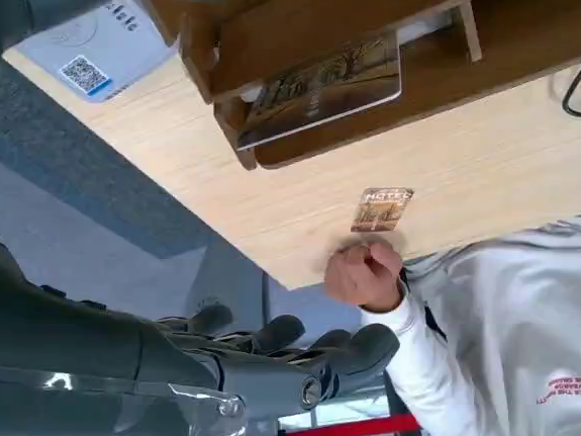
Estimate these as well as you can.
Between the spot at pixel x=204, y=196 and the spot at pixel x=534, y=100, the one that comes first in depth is the spot at pixel x=534, y=100.
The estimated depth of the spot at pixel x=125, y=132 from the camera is 35.8 cm.
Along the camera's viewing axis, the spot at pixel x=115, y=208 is 172.7 cm out.
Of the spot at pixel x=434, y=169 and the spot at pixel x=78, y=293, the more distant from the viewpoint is the spot at pixel x=78, y=293.
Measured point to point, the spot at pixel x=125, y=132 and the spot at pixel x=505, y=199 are 41.0 cm apart.
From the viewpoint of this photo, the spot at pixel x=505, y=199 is 50.3 cm away.
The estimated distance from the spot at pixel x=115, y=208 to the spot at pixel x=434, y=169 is 153.7 cm.
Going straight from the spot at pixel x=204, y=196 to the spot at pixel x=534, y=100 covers 30.9 cm.
